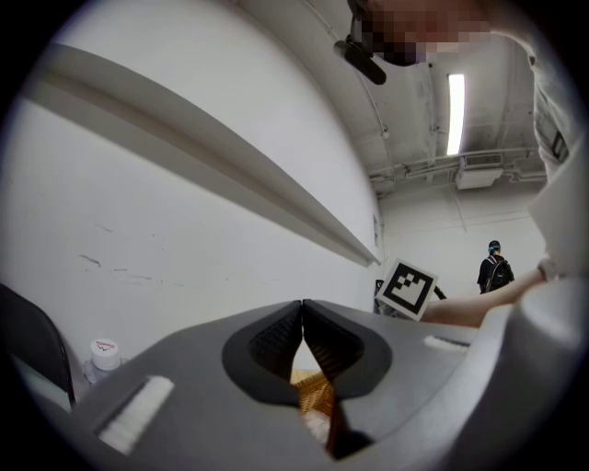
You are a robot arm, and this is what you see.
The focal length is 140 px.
Depth to the surface at 355,223, please. (Unit: inches) -> 48.6 in
Please compare the surface at 179,257 and the surface at 297,263 and say which is nearer to the camera. -> The surface at 179,257
So how far away from us is the surface at 373,195 in this picture, in inches? -> 95.0 in
Tell me the distance between the camera and the surface at 315,284. (Unit: inches) -> 35.4 in
Could you tell me how far apart the surface at 292,110 and the surface at 355,223 really are, in inches? -> 40.3 in
